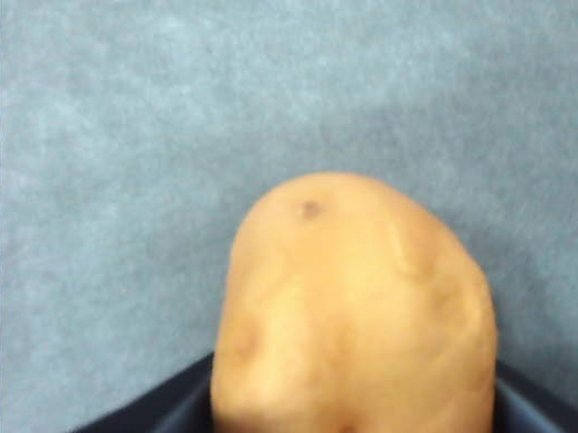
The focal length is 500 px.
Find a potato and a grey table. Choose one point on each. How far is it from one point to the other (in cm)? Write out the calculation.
Potato: at (350, 320), depth ~ 8.4 cm
Grey table: at (128, 166), depth ~ 16.1 cm
Gap in the image plane ~ 8.3 cm
Depth gap = 16.1 - 8.4 = 7.7 cm
Distance = sqrt(gap in the image plane**2 + depth gap**2) = sqrt(8.3**2 + 7.7**2) = 11.3 cm
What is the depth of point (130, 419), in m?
0.090
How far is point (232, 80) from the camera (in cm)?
16.7
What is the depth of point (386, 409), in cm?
8.2
